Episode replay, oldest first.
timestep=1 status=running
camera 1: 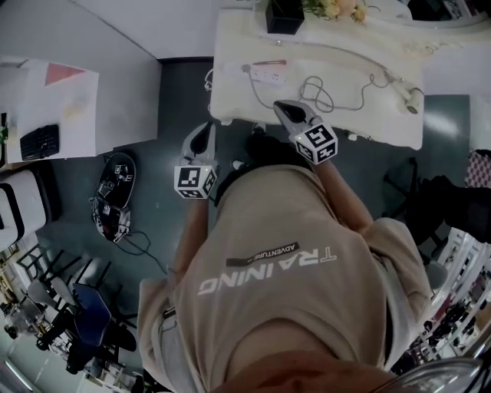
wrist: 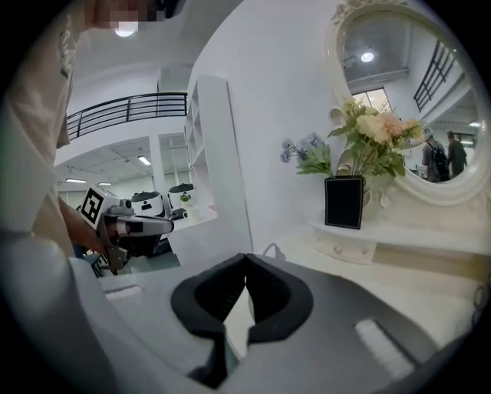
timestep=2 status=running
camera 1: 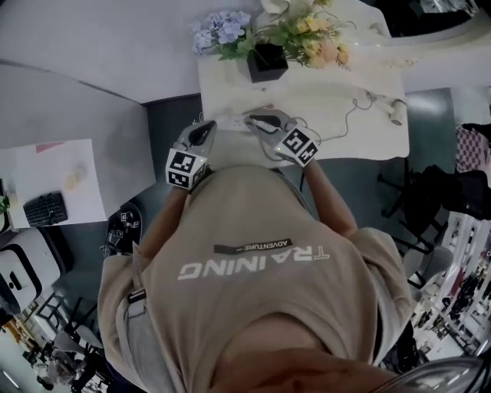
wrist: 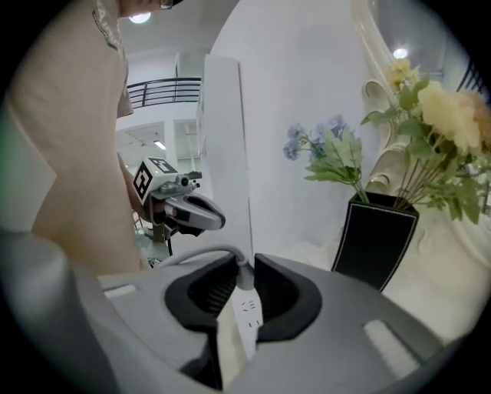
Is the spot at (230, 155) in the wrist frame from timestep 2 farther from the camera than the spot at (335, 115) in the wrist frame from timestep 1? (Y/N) Y
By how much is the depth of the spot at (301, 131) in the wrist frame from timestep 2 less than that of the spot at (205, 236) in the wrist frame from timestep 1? 55.6 cm
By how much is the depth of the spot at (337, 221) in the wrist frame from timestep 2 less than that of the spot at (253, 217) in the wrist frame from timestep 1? 62.1 cm
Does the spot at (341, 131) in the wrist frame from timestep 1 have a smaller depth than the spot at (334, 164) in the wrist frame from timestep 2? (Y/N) N
